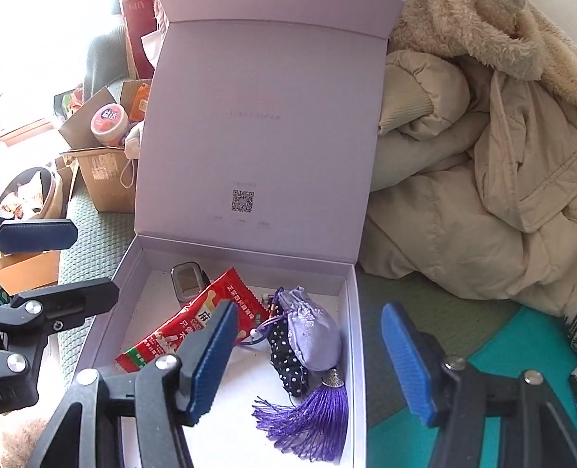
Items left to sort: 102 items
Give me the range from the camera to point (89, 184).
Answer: Approximately 31.4 centimetres.
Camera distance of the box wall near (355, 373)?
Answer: It's about 20.1 centimetres away.
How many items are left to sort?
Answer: 102 items
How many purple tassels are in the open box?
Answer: There is one purple tassel in the open box.
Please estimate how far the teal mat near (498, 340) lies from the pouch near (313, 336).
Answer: Around 24.5 centimetres.
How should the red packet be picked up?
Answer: Grip it gently across its narrow width so the wrapper and its contents aren't crushed.
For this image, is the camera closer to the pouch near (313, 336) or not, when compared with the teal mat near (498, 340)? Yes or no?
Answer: yes
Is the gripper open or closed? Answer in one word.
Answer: Open
